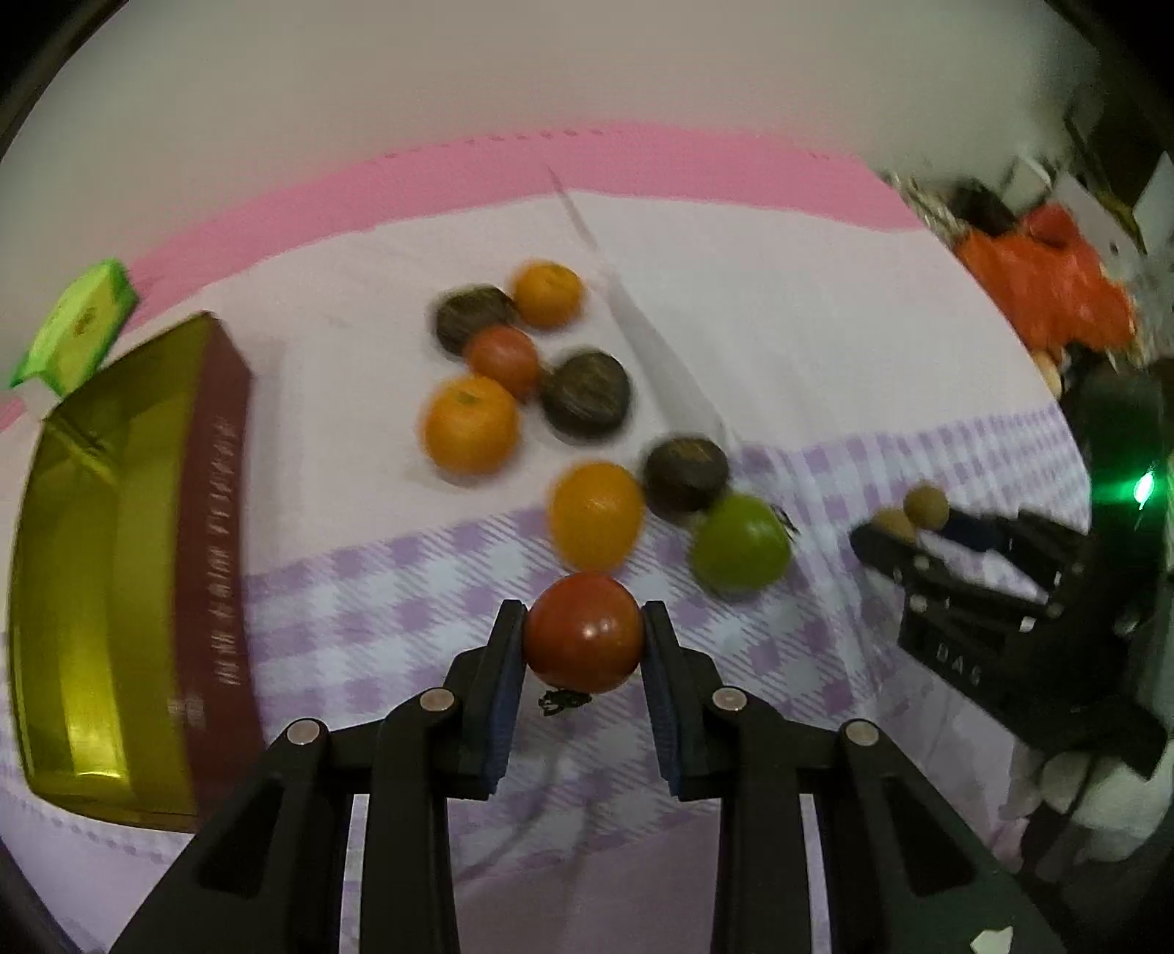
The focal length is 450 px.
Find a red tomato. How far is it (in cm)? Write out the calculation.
Pixel: (585, 630)
Endpoints: (574, 689), (595, 574)
Size in pixels = √((595 - 574)² + (689 - 574)²) = 117 px
Physical size ≈ 2.9 cm
Depth = focal length × physical size / size in pixels = 450 × 2.9 / 117 = 11.2 cm
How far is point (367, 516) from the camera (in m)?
0.17
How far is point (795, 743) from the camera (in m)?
0.07
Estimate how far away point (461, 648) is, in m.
0.15
